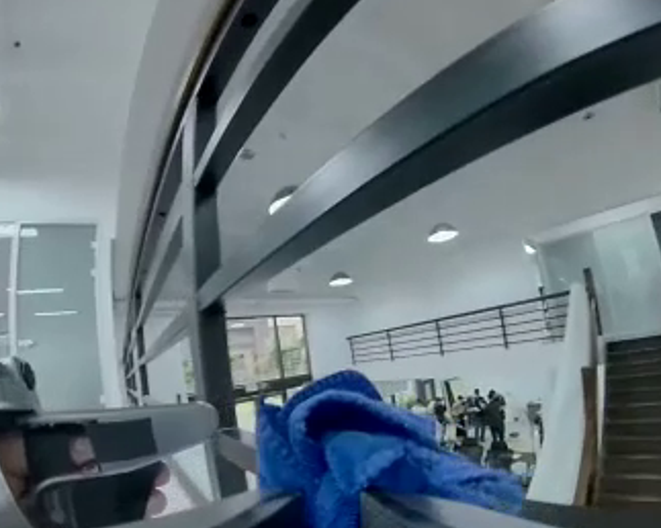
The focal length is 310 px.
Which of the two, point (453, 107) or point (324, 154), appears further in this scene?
point (324, 154)

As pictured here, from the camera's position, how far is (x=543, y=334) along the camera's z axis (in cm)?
520.1

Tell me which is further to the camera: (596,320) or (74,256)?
(596,320)

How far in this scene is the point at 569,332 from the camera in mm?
3099

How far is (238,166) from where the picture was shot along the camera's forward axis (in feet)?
16.501

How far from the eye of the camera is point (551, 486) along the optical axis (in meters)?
1.673

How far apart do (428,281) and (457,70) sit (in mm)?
7858

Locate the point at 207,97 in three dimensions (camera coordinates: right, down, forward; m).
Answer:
(-0.205, -0.293, 0.504)

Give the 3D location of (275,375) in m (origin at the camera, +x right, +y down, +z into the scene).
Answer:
(-1.514, 2.981, 7.888)

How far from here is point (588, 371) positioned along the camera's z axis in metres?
3.026

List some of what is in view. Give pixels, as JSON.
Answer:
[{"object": "bunched blue cloth", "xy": [332, 475]}]

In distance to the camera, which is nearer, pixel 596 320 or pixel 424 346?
pixel 596 320

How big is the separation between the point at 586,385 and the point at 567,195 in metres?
3.751

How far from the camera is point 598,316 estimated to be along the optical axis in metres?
4.328

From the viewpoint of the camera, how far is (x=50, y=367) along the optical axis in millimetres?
2528

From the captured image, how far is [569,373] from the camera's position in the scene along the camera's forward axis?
259.0cm

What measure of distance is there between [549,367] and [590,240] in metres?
3.363

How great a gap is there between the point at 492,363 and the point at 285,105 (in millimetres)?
6002
